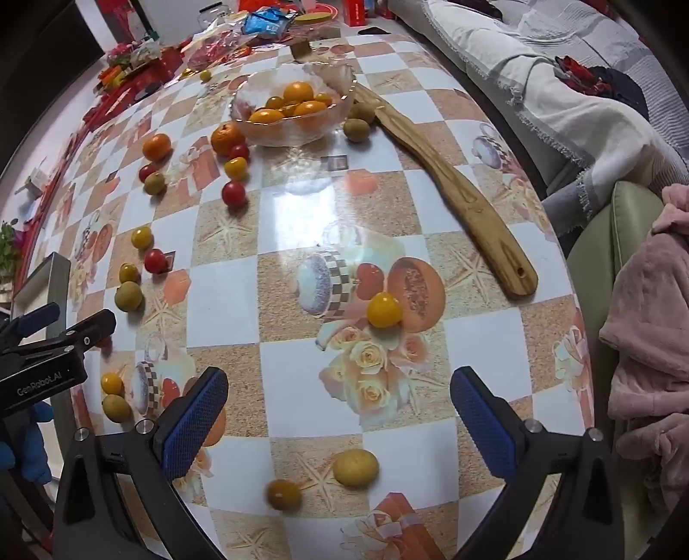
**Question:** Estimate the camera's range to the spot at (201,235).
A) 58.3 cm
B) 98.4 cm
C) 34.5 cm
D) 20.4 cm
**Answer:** D) 20.4 cm

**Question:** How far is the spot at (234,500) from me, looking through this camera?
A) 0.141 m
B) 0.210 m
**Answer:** A) 0.141 m

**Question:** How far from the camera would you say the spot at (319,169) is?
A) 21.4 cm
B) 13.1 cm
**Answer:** A) 21.4 cm

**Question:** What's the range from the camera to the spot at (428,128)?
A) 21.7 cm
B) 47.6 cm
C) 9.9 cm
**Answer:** A) 21.7 cm

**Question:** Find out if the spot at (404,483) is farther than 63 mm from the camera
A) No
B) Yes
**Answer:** B) Yes

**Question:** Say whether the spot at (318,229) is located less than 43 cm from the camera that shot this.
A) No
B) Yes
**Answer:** B) Yes

